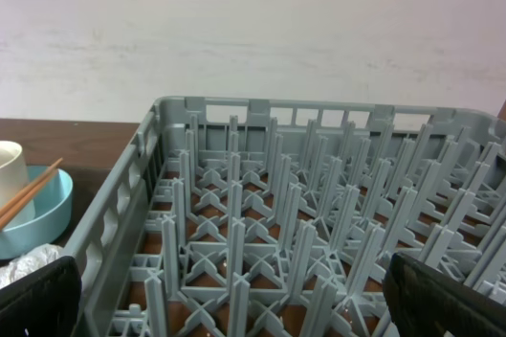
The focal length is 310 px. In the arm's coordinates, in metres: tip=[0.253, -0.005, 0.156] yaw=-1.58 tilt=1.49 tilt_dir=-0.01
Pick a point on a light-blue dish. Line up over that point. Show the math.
Light-blue dish: at (24, 236)
Going straight down, the gripper lands: below the picture
Gap right in the picture: about -0.184 m
Gap up in the picture: about 0.149 m
Picture right, in the arm's axes = (cos(yaw), sin(yaw)) = (cos(-1.58), sin(-1.58)) = (-0.009, -1.000)
Picture up, in the arm's axes = (-sin(yaw), cos(yaw)) = (1.000, -0.009)
Move = gap right * picture right + gap up * picture up = -0.184 * (-0.009, -1.000) + 0.149 * (1.000, -0.009) = (0.151, 0.183) m
Target = tip + move = (0.253, -0.005) + (0.151, 0.183) = (0.404, 0.178) m
Distance to move = sqrt(0.151^2 + 0.183^2) = 0.237 m
Lined up already (within 0.02 m)? 0.237 >= 0.02, so no
